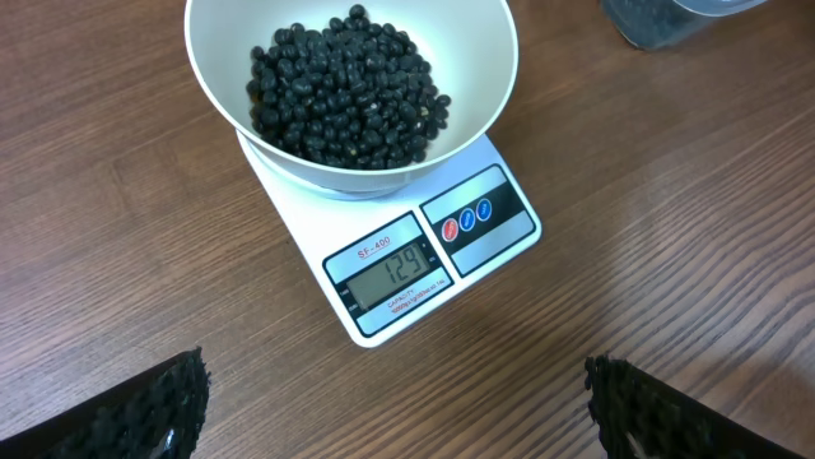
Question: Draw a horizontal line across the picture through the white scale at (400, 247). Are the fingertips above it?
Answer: No.

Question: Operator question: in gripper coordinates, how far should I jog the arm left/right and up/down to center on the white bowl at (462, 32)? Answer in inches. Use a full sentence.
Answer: The sideways and vertical offset from the gripper's axis to the white bowl at (462, 32) is 1.3 inches to the right and 2.8 inches up.

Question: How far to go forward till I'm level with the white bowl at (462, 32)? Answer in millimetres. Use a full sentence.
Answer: The remaining forward travel before the fingers are even with the white bowl at (462, 32) is 216 millimetres.

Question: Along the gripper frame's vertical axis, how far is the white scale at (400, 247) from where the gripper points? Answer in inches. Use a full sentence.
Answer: The gripper's vertical error to the white scale at (400, 247), expressed in its own frame, is 2.2 inches down.

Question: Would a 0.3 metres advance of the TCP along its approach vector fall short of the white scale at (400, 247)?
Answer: No.

